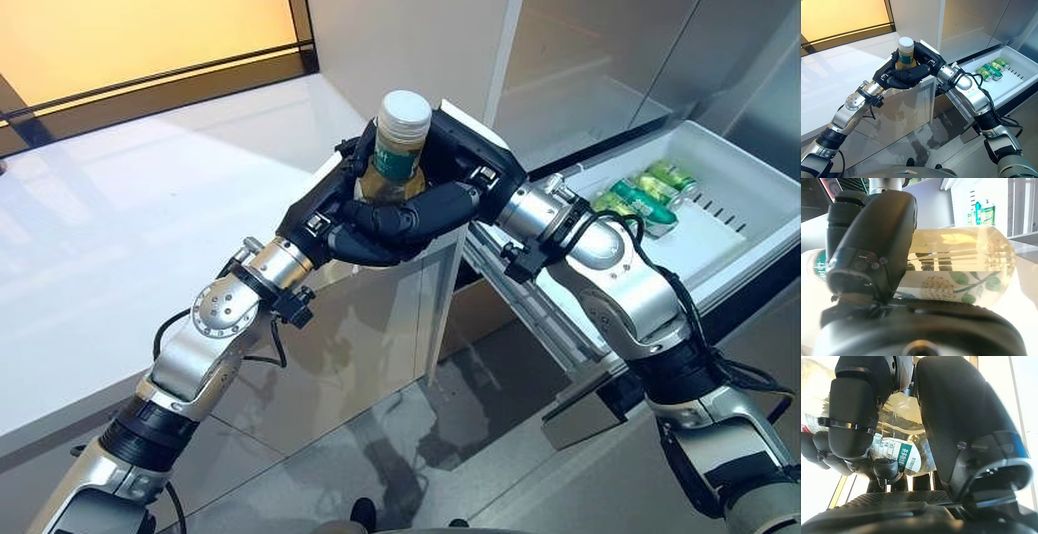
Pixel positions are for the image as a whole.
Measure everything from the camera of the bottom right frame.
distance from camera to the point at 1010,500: 0.050 m
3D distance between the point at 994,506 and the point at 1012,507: 0.005 m
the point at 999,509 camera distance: 0.050 m
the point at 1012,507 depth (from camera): 0.050 m
